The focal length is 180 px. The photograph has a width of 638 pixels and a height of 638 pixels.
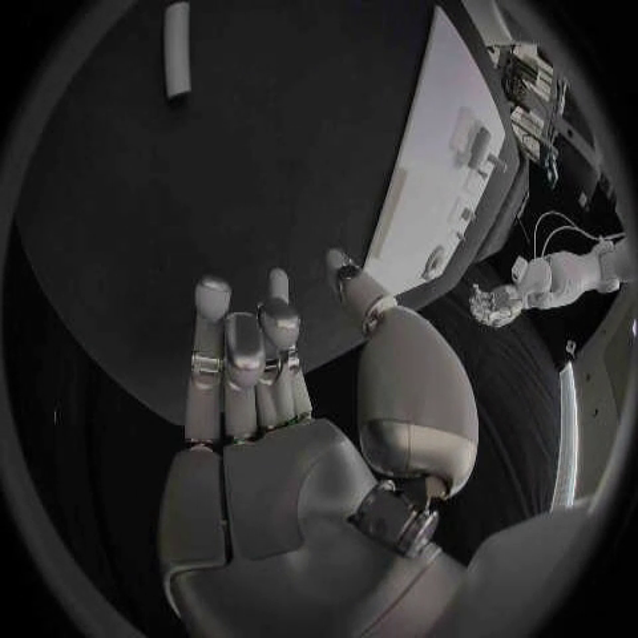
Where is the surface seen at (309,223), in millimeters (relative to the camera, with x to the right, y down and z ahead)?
(-5, -74, 165)

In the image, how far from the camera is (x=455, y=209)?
26.6cm

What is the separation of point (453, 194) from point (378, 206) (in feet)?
0.633

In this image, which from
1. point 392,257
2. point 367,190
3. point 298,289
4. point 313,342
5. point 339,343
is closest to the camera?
point 367,190

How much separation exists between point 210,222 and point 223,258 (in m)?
0.030

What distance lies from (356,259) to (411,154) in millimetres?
129

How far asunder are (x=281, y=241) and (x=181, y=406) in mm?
268

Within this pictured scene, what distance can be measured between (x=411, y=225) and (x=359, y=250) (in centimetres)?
9.9

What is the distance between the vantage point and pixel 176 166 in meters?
0.078

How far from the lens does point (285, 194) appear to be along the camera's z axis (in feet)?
0.440

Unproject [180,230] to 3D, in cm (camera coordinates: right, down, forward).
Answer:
(-9.9, -5.2, 10.5)

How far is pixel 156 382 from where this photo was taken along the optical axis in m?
0.176

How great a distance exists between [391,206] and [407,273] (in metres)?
0.171

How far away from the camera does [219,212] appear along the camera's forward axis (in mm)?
114

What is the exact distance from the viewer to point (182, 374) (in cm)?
19.5

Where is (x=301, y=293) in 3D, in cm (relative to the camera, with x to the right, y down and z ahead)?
(-1.6, -2.5, 22.1)

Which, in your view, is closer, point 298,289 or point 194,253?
point 194,253

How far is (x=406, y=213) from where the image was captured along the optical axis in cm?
21.5

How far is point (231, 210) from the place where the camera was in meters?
0.119

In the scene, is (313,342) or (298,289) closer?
(298,289)

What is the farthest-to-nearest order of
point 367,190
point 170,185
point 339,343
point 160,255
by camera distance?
point 339,343 → point 367,190 → point 160,255 → point 170,185

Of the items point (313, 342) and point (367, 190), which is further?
point (313, 342)

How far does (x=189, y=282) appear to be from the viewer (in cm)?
13.4
